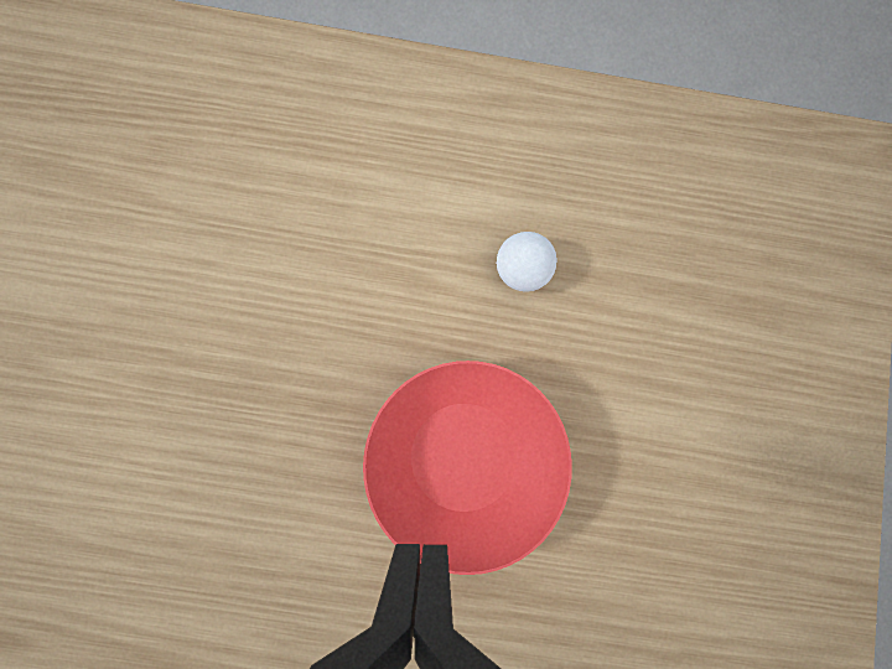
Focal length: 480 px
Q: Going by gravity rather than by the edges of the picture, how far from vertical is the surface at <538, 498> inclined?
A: 39°.
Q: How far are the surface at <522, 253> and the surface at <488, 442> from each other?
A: 12.7 cm.
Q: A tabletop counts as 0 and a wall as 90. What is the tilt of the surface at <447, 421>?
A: 0°.
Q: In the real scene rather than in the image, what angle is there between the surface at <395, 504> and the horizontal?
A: 51°.
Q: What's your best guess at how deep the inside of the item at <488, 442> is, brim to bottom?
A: 3.4 cm.
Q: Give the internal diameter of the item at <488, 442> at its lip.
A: 12.2 cm.
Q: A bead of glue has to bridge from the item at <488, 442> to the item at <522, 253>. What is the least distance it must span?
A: 5.7 cm.
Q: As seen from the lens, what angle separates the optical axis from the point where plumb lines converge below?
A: 6°.
